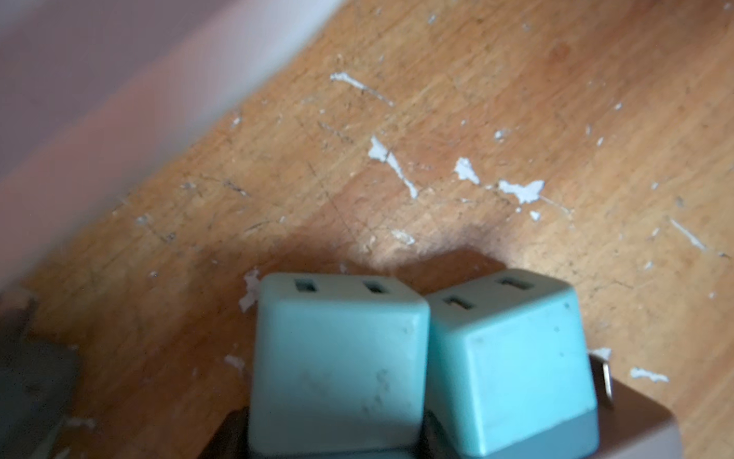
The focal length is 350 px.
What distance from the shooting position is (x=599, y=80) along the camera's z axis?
12.4cm

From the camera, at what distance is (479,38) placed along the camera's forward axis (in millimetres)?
108

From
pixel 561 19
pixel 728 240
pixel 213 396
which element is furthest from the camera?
pixel 728 240

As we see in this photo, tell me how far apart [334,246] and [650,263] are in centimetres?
11.7

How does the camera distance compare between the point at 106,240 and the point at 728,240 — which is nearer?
the point at 106,240

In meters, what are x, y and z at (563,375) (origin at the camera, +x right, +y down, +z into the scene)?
(0.050, 0.035, 0.096)

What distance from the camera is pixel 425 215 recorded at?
0.355ft

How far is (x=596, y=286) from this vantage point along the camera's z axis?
132 mm

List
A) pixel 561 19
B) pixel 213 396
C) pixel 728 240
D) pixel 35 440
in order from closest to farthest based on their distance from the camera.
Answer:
pixel 35 440
pixel 213 396
pixel 561 19
pixel 728 240

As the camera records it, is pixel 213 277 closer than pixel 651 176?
Yes

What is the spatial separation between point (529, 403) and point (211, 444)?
7.8cm

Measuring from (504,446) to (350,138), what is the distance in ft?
0.276

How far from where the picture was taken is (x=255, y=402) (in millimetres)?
73

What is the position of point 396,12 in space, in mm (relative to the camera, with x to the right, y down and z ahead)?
(8, -57, 99)

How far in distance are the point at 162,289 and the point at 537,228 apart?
0.378ft

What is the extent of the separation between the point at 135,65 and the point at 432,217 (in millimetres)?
87

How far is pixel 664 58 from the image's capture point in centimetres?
13.1

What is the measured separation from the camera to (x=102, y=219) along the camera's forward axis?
0.080 m

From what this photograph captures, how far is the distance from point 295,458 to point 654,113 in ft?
0.500

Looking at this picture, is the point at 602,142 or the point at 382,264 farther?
the point at 602,142

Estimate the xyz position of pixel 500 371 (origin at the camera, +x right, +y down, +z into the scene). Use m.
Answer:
(0.032, 0.032, 0.090)

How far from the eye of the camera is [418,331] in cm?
8.2

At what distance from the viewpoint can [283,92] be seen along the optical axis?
0.091 meters
